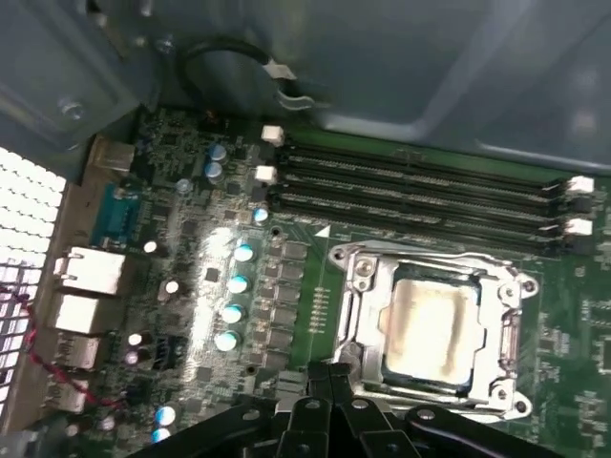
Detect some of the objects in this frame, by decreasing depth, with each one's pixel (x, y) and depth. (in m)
1. black RAM slot: [409, 166]; 0.191 m
2. black RAM slot: [516, 203]; 0.188 m
3. black RAM slot: [357, 218]; 0.188 m
4. black RAM slot: [476, 216]; 0.188 m
5. silver cylindrical capacitor: [218, 153]; 0.186 m
6. silver cylindrical capacitor: [213, 171]; 0.184 m
7. green motherboard: [230, 300]; 0.181 m
8. silver cylindrical capacitor: [261, 216]; 0.181 m
9. silver cylindrical capacitor: [244, 252]; 0.178 m
10. silver cylindrical capacitor: [239, 283]; 0.175 m
11. silver cylindrical capacitor: [155, 248]; 0.173 m
12. silver CPU processor: [416, 325]; 0.173 m
13. silver cylindrical capacitor: [231, 314]; 0.173 m
14. silver cylindrical capacitor: [172, 286]; 0.171 m
15. silver cylindrical capacitor: [225, 341]; 0.171 m
16. silver cylindrical capacitor: [141, 338]; 0.168 m
17. silver cylindrical capacitor: [135, 357]; 0.166 m
18. black cable: [187, 53]; 0.144 m
19. red wire: [60, 375]; 0.135 m

